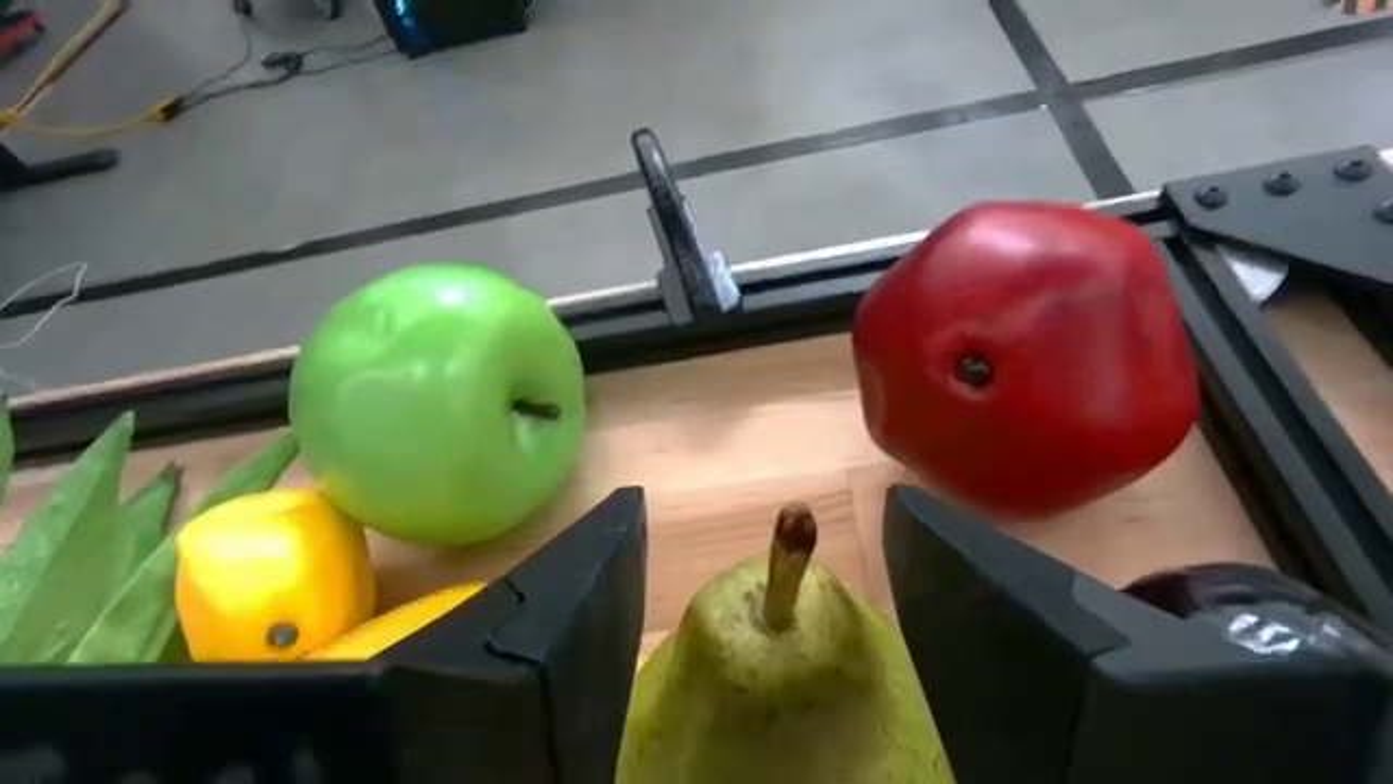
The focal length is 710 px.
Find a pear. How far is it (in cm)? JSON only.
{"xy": [786, 687], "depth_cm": 10.4}
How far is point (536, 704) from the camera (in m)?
0.06
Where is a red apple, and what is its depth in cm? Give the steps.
Location: (1024, 358)
Edge pixels: (980, 206), (1062, 511)
Size in pixels = √((1062 - 980)² + (511 - 206)²) = 316 px
Physical size ≈ 7.4 cm
Depth = focal length × physical size / size in pixels = 710 × 7.4 / 316 = 16.6 cm
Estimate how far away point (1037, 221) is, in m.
0.16
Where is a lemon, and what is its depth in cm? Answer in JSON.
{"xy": [268, 571], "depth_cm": 17.6}
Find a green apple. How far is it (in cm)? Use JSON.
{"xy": [436, 403], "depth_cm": 17.7}
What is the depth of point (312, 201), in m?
2.02
